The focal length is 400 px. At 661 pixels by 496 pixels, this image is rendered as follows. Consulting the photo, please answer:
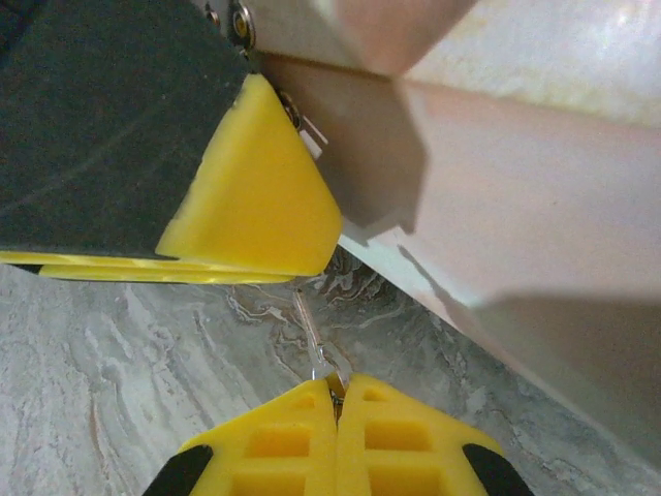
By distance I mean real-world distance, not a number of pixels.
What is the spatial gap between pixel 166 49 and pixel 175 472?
0.213 feet

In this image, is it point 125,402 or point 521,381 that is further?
point 125,402

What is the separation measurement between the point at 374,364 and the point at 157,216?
0.112 meters

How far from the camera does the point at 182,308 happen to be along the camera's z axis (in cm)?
18.5

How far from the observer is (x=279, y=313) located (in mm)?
174

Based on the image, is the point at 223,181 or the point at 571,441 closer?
the point at 223,181

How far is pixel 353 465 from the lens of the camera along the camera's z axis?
0.193 feet

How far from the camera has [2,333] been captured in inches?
7.88

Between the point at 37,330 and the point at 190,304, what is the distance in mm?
81

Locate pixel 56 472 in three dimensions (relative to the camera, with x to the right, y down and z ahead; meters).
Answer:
(-0.108, 0.088, 0.157)

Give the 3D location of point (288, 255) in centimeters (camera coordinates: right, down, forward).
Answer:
(-0.9, 0.1, 8.1)

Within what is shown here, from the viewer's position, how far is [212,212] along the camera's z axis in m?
0.066

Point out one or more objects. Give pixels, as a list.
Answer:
- thin silvery key [312, 336]

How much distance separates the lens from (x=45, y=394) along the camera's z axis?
176 mm

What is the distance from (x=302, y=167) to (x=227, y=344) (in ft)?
0.376

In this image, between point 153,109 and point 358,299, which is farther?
point 358,299

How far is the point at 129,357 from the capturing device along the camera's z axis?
0.178 m

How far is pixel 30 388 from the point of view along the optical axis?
180 mm
